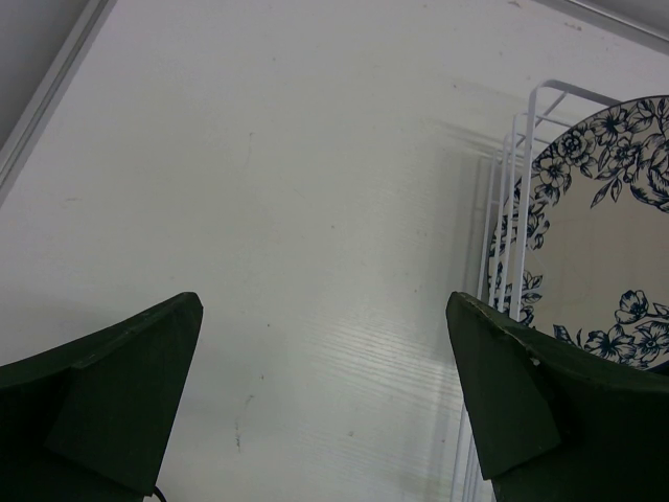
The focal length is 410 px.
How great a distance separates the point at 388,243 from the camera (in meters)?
0.400

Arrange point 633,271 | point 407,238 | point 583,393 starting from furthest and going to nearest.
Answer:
point 407,238 > point 633,271 > point 583,393

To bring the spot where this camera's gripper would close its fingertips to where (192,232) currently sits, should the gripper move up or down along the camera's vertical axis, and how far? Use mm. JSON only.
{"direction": "up", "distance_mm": 38}

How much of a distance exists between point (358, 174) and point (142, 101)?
221mm

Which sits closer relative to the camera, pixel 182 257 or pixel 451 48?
pixel 182 257

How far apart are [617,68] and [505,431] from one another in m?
0.575

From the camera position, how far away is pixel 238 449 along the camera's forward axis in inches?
13.30

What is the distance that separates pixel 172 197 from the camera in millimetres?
377

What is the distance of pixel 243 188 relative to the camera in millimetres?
389

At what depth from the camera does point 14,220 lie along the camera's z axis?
0.351 metres

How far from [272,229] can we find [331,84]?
0.566 ft

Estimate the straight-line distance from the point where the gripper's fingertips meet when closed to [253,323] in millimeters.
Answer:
228

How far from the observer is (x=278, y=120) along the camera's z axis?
411 millimetres

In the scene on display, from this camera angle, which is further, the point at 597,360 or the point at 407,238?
the point at 407,238

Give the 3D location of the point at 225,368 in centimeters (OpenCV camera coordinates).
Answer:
(-9.6, 9.6, 35.0)

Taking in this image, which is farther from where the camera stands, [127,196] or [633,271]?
[127,196]

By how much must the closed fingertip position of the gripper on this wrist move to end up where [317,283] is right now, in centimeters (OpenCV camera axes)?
(-1.3, 0.9, 23.0)

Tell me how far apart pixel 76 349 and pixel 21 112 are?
42.3 centimetres

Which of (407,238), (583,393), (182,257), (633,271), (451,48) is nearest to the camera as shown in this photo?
(583,393)

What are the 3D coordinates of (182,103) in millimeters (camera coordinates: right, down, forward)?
(-152, -151, 399)

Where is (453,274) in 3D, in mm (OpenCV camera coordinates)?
(114, 17, 403)

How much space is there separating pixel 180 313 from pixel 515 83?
1.571 ft

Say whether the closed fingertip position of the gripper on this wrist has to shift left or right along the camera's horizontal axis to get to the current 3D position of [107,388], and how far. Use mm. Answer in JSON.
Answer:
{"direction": "left", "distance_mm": 45}

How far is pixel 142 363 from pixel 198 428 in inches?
10.43

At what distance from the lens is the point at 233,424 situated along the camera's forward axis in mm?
341

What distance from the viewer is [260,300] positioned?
1.208ft

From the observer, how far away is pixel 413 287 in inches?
15.49
